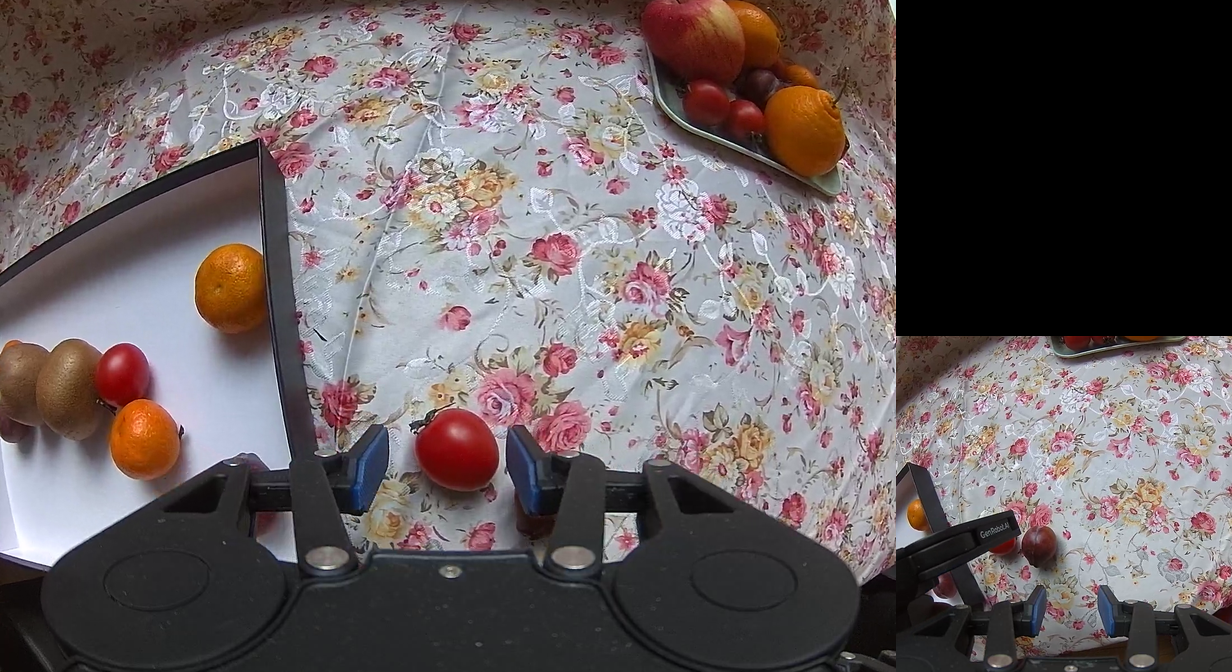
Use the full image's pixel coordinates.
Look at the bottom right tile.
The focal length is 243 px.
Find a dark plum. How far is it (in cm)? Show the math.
Pixel: (1039, 546)
Edges: (1039, 525), (1039, 568)
Apparent span = 568 − 525 = 43 px
Physical span ≈ 4.2 cm
Distance = focal length × physical span ÷ apparent span = 243 × 4.2 ÷ 43 = 23.7 cm
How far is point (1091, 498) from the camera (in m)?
0.241
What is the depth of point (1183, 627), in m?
0.072
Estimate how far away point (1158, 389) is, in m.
0.223
